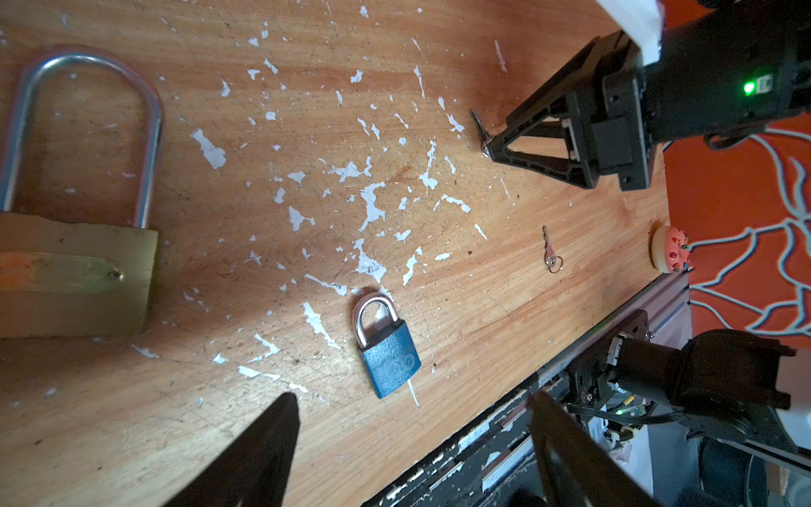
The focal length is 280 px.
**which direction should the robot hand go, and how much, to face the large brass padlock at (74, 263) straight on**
Correction is 5.4 inches left and 1.1 inches up.

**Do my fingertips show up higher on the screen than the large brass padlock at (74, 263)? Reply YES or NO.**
NO.

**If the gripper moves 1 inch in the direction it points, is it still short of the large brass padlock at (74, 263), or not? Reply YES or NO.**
YES

